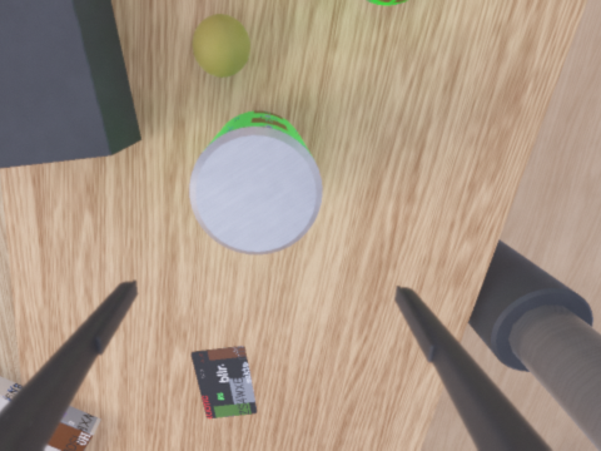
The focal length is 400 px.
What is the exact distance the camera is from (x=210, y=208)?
0.216m

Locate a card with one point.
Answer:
(224, 381)

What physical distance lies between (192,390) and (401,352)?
212 millimetres

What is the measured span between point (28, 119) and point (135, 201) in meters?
0.106

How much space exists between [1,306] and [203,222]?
0.877ft

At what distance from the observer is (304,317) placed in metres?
0.375

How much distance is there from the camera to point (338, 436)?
43.2 cm

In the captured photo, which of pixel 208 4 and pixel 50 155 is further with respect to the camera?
pixel 208 4

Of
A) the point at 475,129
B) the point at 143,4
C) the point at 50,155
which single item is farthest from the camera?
the point at 475,129

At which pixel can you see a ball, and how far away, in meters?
(220, 45), 0.251 meters

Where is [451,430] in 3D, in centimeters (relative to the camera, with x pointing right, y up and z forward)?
(48.6, -67.0, 134.9)

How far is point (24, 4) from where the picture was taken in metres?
0.208

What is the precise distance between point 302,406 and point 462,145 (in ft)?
0.962

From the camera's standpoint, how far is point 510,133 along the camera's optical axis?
1.084 feet

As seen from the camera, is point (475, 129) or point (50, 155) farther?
point (475, 129)

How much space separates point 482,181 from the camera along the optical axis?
0.343 meters

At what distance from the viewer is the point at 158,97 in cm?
29.5

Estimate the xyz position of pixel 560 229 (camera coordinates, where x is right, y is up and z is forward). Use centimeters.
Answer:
(68.0, -1.2, 112.0)

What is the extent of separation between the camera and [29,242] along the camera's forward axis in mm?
325

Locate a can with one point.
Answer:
(256, 186)
